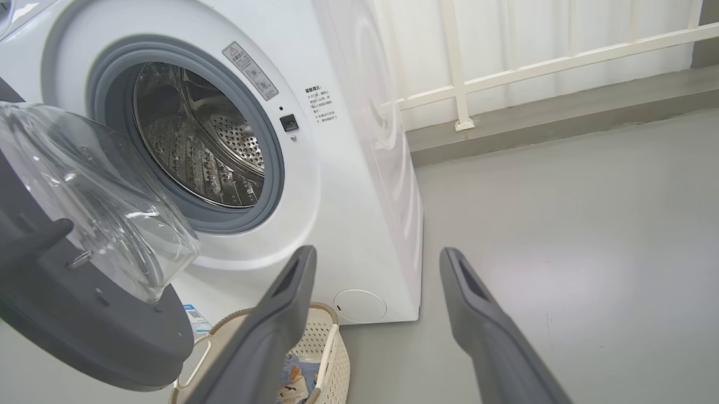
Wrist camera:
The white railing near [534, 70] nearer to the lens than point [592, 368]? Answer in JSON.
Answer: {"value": false}
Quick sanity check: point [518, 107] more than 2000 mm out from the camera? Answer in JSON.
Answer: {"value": false}
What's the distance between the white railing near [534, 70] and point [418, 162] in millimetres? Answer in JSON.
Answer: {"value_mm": 496}
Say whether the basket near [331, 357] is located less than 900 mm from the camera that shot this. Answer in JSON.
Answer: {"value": true}
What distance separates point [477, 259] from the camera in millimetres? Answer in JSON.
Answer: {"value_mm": 705}
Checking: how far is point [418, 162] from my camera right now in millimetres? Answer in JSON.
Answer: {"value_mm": 1176}
